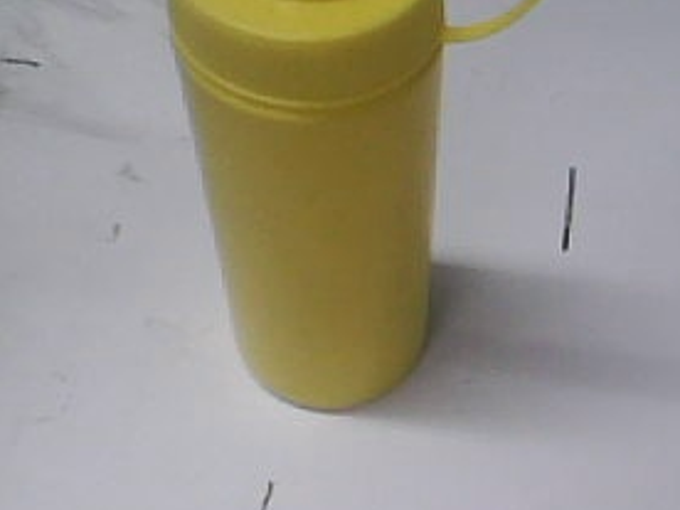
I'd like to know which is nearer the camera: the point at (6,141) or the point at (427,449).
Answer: The point at (427,449).
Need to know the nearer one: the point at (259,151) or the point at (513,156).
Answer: The point at (259,151).
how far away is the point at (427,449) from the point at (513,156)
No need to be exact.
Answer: Around 12 centimeters.
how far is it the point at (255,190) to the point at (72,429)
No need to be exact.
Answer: Around 13 centimeters.
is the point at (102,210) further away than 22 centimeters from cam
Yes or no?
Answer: Yes.
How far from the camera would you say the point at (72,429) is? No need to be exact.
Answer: Around 39 centimeters.
